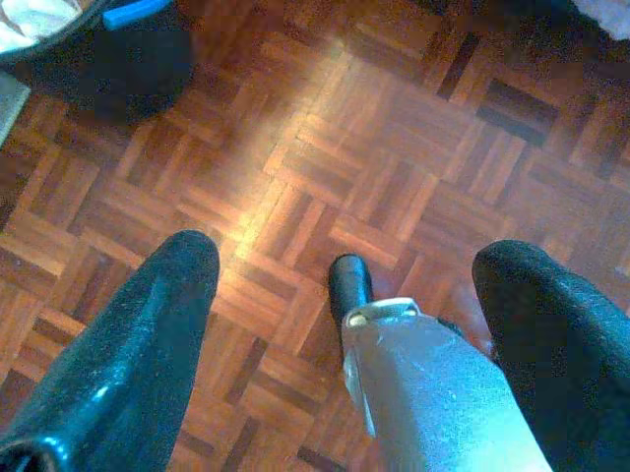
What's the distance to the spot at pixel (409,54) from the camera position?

about 68.0 cm

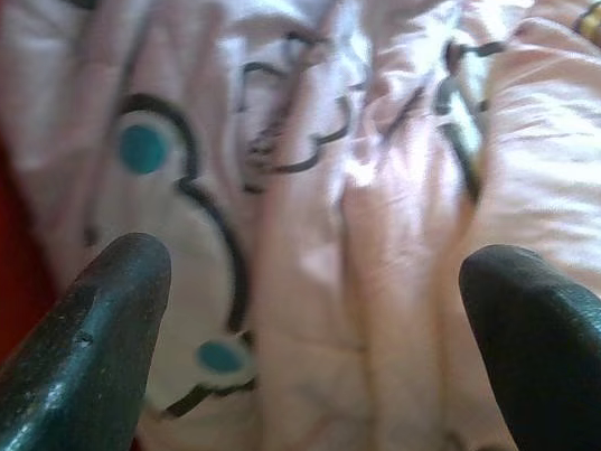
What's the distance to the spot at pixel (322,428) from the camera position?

about 26.8 cm

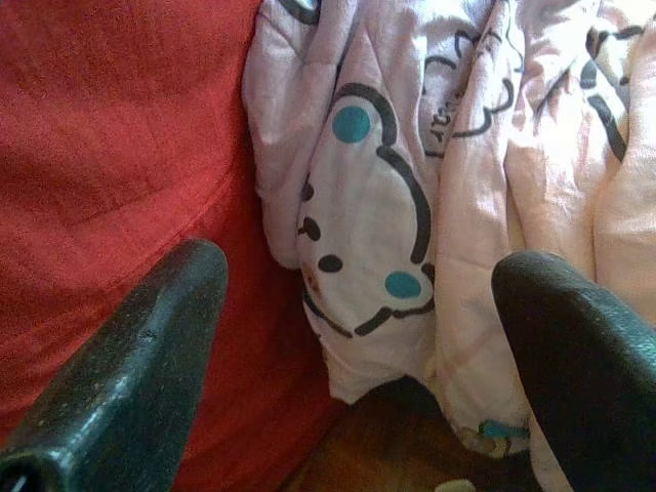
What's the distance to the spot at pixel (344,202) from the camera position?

about 32.5 cm

